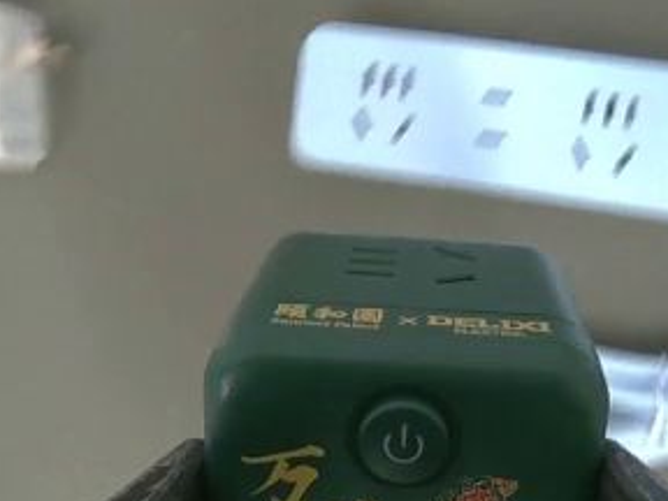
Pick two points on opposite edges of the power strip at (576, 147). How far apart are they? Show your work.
Real size ≈ 4.7 cm
Edges: (569, 205), (589, 54)
Size in pixels = √((589 − 569)² + (205 − 54)²) = 152 px
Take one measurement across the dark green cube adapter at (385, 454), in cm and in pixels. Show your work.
Real size ≈ 5.3 cm
Edges: (207, 444), (599, 466)
Size in pixels = √((599 − 207)² + (466 − 444)²) = 393 px
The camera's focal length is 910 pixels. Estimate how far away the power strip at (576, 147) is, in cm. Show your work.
Distance from the camera = focal length × real size ÷ size in pixels = 910 × 4.7 ÷ 152 = 28.1 cm
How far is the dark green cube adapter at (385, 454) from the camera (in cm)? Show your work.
Distance from the camera = focal length × real size ÷ size in pixels = 910 × 5.3 ÷ 393 = 12.3 cm
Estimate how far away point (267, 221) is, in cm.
33.2
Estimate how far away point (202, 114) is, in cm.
33.1
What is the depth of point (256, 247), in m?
0.34
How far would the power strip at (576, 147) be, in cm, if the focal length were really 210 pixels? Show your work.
Distance from the camera = focal length × real size ÷ size in pixels = 210 × 4.7 ÷ 152 = 6.5 cm
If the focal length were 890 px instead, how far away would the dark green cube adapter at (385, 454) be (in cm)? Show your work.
Distance from the camera = focal length × real size ÷ size in pixels = 890 × 5.3 ÷ 393 = 12.0 cm
